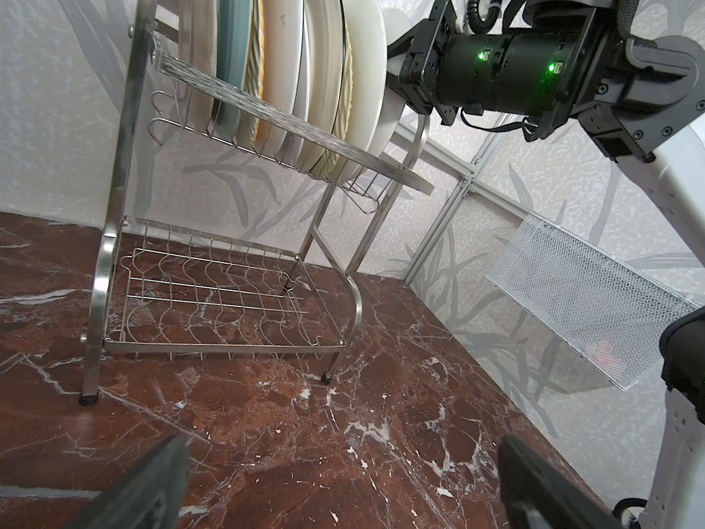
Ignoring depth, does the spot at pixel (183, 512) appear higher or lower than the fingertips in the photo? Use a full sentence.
In the photo, the spot at pixel (183, 512) appears lower than the fingertips.
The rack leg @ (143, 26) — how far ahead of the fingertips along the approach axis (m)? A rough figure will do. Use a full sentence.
In the gripper's forward direction, the gap from the tips to the rack leg @ (143, 26) measures 0.23 metres.
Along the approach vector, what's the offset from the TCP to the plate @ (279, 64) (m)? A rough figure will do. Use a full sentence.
In the pointing direction, the distance still to close between the jaws and the plate @ (279, 64) is 0.25 metres.
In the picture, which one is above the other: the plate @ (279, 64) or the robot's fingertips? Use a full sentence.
The plate @ (279, 64) appears above the robot's fingertips in the picture.
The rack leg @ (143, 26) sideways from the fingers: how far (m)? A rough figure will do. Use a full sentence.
The left/right gap between the gripper fingers and the rack leg @ (143, 26) measures 0.15 metres left.
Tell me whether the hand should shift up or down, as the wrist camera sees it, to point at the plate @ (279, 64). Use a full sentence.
In the wrist camera image, pointing straight at the plate @ (279, 64) requires the gripper to move up.
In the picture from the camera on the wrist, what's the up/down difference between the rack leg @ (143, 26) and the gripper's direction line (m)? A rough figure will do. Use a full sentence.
To line the gripper up with the rack leg @ (143, 26) in its own frame, it must move 0.14 metres up.
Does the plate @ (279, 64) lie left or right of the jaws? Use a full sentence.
From the hand's current position, the plate @ (279, 64) is to the left.
